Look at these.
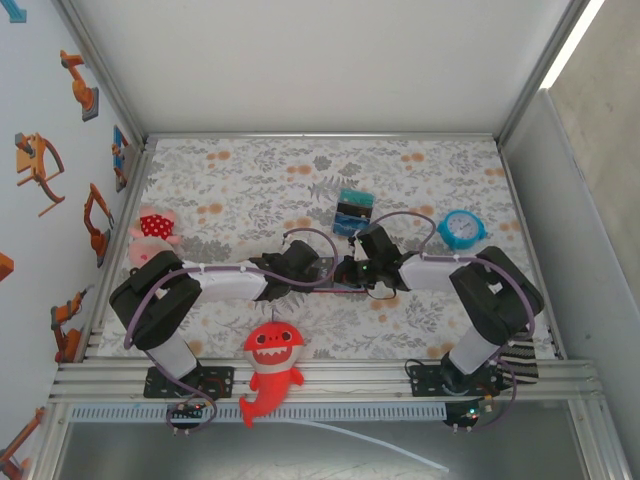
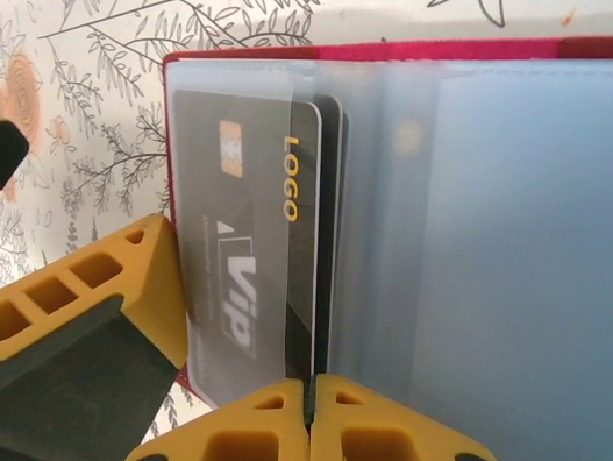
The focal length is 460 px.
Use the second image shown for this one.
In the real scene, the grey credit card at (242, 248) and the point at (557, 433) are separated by 7 cm, point to point.
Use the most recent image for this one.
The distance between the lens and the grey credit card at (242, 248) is 11 cm.
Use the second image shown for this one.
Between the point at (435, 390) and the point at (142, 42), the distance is 13 cm.
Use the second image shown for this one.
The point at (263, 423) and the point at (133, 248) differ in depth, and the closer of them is the point at (263, 423).
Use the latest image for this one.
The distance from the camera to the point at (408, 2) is 8 cm.
